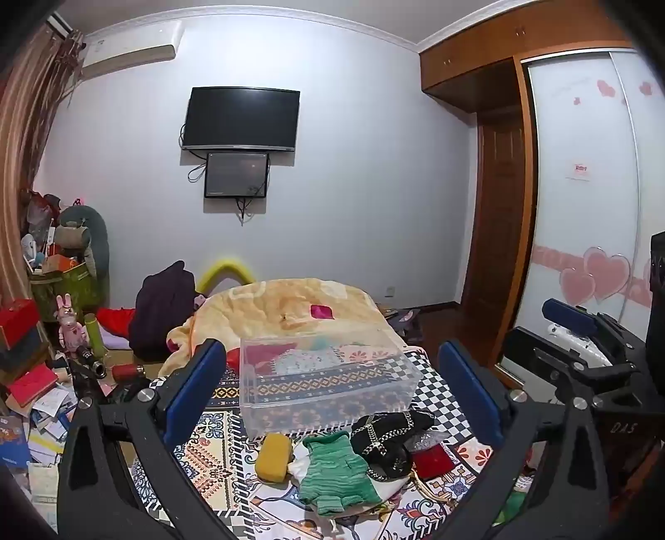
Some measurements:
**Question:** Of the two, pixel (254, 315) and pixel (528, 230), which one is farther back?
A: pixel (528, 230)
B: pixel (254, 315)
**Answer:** A

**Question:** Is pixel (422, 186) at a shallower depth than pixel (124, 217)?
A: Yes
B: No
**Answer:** B

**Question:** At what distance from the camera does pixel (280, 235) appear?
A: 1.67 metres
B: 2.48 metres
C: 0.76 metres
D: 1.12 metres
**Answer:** A

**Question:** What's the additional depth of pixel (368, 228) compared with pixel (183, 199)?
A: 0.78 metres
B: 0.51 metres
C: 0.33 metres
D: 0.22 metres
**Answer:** B

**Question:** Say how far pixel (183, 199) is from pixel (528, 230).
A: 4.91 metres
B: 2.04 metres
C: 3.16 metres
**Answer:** B

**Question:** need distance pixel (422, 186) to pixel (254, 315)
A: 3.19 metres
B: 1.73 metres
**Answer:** B

